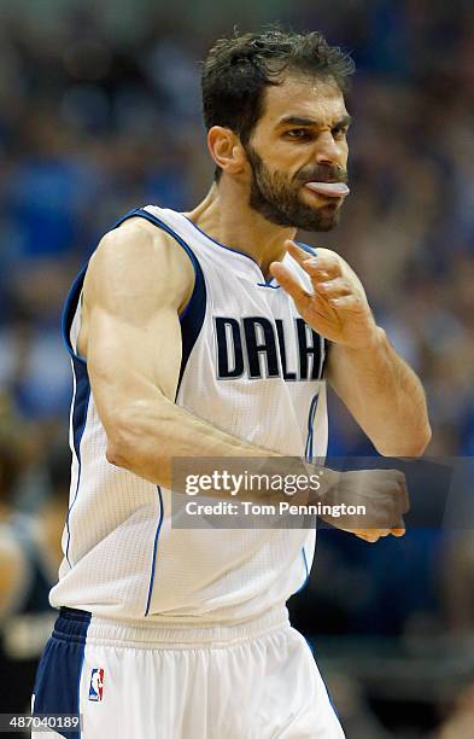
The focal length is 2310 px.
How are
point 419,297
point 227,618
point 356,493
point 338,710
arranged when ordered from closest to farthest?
1. point 356,493
2. point 227,618
3. point 338,710
4. point 419,297

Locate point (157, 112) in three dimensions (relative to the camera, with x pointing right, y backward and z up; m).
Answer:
(-0.54, -15.60, 1.73)

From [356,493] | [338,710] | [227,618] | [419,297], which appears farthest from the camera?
[419,297]

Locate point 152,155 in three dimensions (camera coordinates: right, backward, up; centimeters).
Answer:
(-56, -1535, 142)

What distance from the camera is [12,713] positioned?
9148 mm

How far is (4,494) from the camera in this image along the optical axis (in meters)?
10.9

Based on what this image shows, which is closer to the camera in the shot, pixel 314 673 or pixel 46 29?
pixel 314 673

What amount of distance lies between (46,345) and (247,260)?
23.8ft

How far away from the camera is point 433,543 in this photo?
1252 cm

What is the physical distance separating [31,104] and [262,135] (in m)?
8.59

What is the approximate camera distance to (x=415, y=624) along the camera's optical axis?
40.4ft

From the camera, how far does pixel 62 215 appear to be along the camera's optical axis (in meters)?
14.9

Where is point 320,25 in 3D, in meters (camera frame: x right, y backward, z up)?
(0.57, -15.81, 2.35)

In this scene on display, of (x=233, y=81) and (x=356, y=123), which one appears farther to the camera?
(x=356, y=123)

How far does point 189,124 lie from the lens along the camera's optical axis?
15.5 metres

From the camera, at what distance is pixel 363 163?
614 inches

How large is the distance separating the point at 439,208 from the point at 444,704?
192 inches

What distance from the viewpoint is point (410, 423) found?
23.3 ft

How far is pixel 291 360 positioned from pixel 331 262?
69cm

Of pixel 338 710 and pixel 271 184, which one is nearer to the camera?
pixel 271 184

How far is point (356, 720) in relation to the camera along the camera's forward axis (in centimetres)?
1166

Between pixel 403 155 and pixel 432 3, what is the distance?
1360mm

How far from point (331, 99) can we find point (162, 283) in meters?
1.06
